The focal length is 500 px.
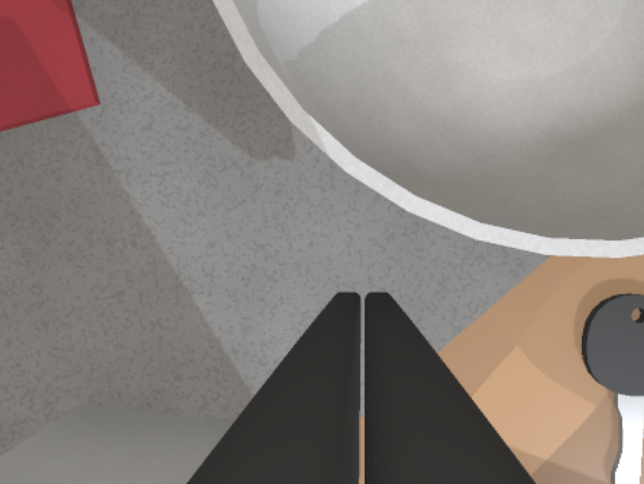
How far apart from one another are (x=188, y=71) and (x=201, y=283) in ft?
0.181

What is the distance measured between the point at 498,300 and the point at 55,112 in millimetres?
124

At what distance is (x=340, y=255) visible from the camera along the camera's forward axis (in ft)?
0.435

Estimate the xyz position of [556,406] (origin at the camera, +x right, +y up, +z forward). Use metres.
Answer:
(0.063, -0.044, 0.131)

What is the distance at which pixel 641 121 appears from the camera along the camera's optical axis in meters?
0.115

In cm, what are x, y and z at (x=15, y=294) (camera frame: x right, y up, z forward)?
(-7.9, -1.4, 13.7)

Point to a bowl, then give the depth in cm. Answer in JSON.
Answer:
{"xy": [539, 49], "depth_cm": 12.5}

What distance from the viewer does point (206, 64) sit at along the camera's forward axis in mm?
133

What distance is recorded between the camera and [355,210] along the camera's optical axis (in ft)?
0.433

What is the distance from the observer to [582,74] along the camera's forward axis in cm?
12.4

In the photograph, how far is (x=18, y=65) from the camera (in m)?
0.132

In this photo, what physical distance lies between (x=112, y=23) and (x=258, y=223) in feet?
0.210

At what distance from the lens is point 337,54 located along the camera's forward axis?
114mm

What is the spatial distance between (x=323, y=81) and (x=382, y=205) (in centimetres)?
3.9

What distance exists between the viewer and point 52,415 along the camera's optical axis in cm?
13.7

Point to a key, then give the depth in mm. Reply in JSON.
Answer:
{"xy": [633, 371], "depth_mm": 127}
